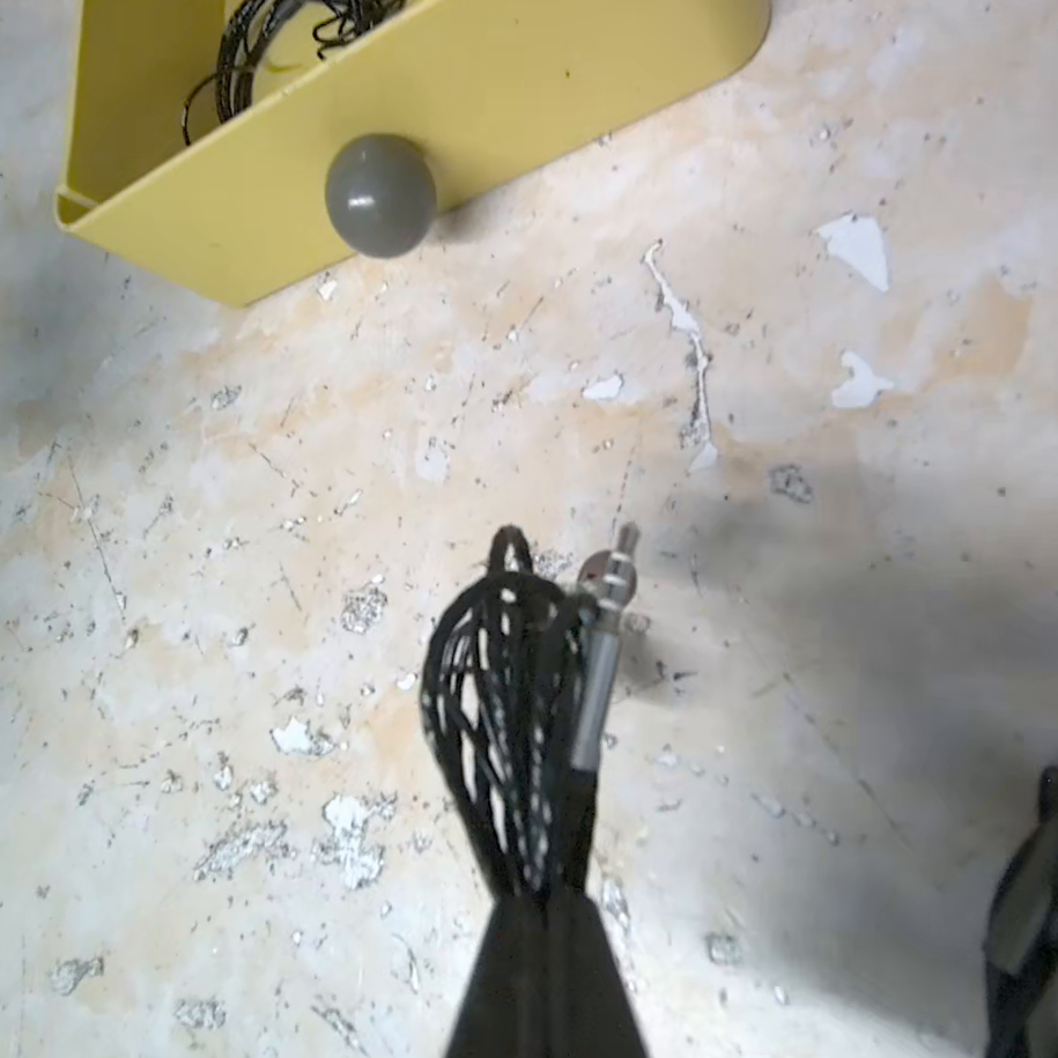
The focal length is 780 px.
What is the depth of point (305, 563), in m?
0.232
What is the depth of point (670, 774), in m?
0.164
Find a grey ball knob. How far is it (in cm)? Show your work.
Pixel: (383, 204)
Endpoints: (326, 195), (436, 195)
Apparent size = 436 - 326 = 110 px
True size ≈ 2.7 cm
Distance from the camera = focal length × true size / apparent size = 780 × 2.7 / 110 = 19.1 cm
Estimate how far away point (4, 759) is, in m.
0.294
